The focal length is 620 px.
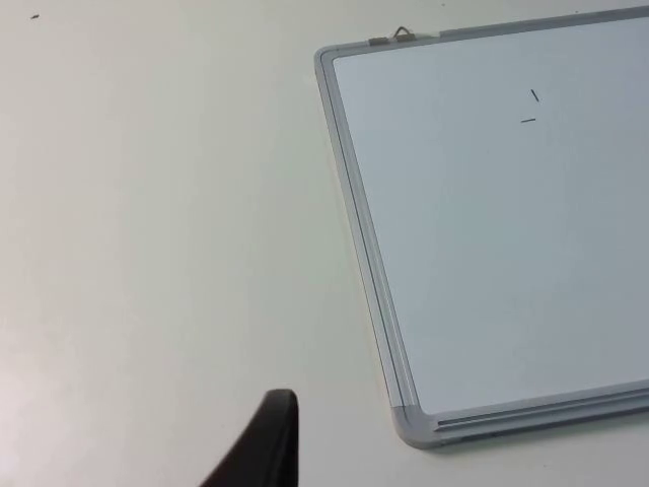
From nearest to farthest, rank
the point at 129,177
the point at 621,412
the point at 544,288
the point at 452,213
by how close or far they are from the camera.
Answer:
the point at 621,412
the point at 544,288
the point at 452,213
the point at 129,177

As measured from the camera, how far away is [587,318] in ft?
1.392

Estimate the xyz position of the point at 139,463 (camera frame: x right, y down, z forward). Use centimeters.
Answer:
(-11.5, 12.7, 38.3)

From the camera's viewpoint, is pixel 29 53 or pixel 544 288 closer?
pixel 544 288

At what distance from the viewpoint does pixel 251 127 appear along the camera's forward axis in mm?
558

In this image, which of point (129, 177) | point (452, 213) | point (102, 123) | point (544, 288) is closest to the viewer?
point (544, 288)

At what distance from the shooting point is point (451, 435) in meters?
0.379

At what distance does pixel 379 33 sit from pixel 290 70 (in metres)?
0.105

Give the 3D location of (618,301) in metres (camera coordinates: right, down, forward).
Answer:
(0.199, 0.032, 0.431)

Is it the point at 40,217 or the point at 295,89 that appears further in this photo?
the point at 295,89

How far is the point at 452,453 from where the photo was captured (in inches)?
14.99

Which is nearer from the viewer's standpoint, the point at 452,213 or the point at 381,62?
the point at 452,213

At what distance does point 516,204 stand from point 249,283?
0.215 metres

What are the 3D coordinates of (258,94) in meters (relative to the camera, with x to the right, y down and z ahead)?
(-0.066, -0.150, 0.585)

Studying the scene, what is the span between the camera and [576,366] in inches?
15.89

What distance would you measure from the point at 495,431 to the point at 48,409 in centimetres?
28.3

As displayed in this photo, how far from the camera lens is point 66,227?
0.495 meters

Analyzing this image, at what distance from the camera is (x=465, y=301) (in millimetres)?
435

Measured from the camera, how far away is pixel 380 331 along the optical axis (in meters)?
0.427

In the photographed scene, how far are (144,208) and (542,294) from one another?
12.28 inches

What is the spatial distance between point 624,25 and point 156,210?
48.3 centimetres

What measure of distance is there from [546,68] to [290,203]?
0.914 ft

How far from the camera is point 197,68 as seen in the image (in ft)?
2.010
